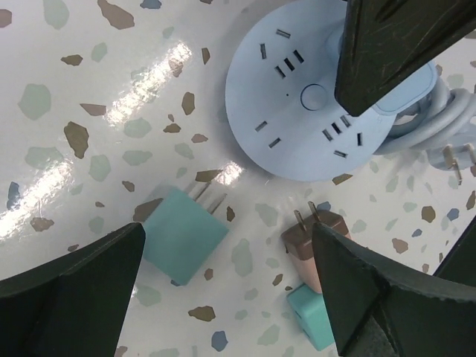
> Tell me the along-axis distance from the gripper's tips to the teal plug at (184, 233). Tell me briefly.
About 0.6 centimetres along the axis.
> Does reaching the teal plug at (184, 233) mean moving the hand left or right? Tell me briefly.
Hmm, left.
